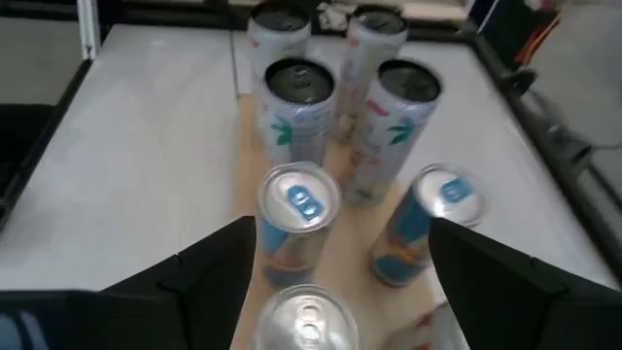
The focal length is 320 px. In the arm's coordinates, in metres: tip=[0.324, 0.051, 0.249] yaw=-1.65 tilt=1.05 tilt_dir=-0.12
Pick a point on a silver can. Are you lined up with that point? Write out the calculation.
Silver can: pixel (307, 321)
Spot straight below the gripper: (322, 310)
Gap right in the image ≈ -0.009 m
Gap up in the image ≈ -0.006 m
Image right, in the arm's axes = (cos(yaw), sin(yaw)) = (cos(-1.65), sin(-1.65)) = (-0.079, -0.997)
Image up, in the arm's axes = (-sin(yaw), cos(yaw)) = (0.997, -0.079)
Move = gap right × image right + gap up × image up = -0.009 × (-0.079, -0.997) + (-0.006) × (0.997, -0.079) = (-0.005, 0.009) m
Target = tip + move = (0.324, 0.051) + (-0.005, 0.009) = (0.319, 0.060) m
Length of the move = √((-0.005)² + 0.009²) = 0.010 m
Lined up (within 0.02 m)? 0.010 < 0.02, so yes
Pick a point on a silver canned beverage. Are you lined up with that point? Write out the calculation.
Silver canned beverage: pixel (443, 194)
Spot straight below the gripper: (322, 310)
Gap right in the image ≈ 0.085 m
Gap up in the image ≈ 0.075 m
Image right, in the arm's axes = (cos(yaw), sin(yaw)) = (cos(-1.65), sin(-1.65)) = (-0.079, -0.997)
Image up, in the arm's axes = (-sin(yaw), cos(yaw)) = (0.997, -0.079)
Move = gap right × image right + gap up × image up = 0.085 × (-0.079, -0.997) + 0.075 × (0.997, -0.079) = (0.068, -0.091) m
Target = tip + move = (0.324, 0.051) + (0.068, -0.091) = (0.392, -0.040) m
Length of the move = √(0.068² + (-0.091)²) = 0.114 m
Lined up (within 0.02 m)? 0.114 ≥ 0.02, so no
